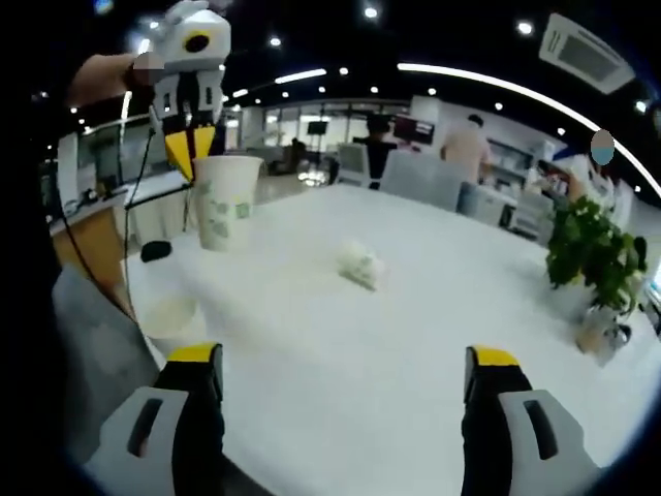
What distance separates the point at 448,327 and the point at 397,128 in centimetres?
279.2

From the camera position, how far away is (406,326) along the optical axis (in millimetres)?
334

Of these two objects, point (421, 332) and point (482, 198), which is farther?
point (482, 198)

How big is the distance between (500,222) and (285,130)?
5.506 metres

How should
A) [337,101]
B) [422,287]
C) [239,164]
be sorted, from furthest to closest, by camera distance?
[337,101] → [422,287] → [239,164]

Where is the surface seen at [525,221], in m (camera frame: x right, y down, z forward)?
(2.195, -0.356, 1.918)

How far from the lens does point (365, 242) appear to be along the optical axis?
596 millimetres

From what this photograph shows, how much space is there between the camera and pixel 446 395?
21.7cm

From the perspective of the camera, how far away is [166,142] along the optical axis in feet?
0.409

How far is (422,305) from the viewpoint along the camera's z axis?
38.3cm

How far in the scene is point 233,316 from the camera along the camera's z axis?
0.311 m

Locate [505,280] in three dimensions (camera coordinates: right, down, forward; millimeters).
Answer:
(456, 80, 480)

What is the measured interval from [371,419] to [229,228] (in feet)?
0.806

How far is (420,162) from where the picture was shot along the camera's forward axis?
3.520 ft

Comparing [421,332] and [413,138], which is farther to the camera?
[413,138]

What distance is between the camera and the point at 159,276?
0.359m

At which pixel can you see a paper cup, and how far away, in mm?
[226,203], 161 mm

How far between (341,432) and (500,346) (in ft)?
0.986
